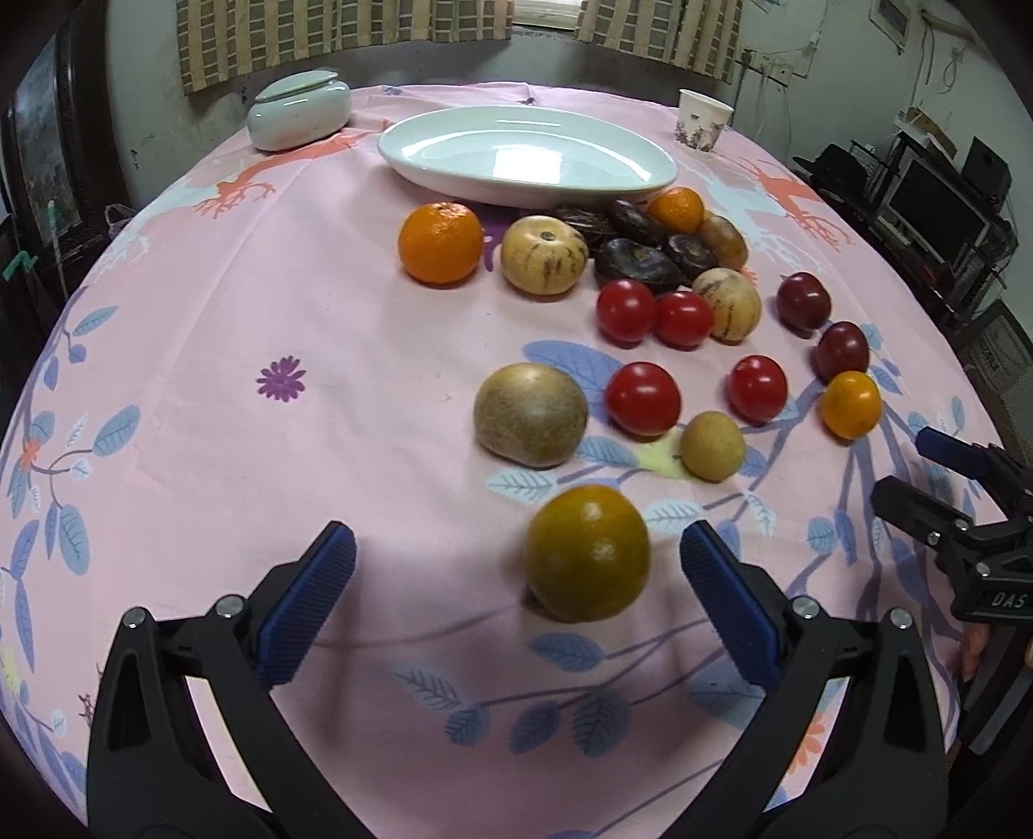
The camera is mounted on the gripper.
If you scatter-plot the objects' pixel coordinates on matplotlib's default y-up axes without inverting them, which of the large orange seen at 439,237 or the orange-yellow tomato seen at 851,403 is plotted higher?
the orange-yellow tomato

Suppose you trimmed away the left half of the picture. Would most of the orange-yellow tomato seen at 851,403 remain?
yes

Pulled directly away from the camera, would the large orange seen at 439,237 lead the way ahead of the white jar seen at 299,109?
no

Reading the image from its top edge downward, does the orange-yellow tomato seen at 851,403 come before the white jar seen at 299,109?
no

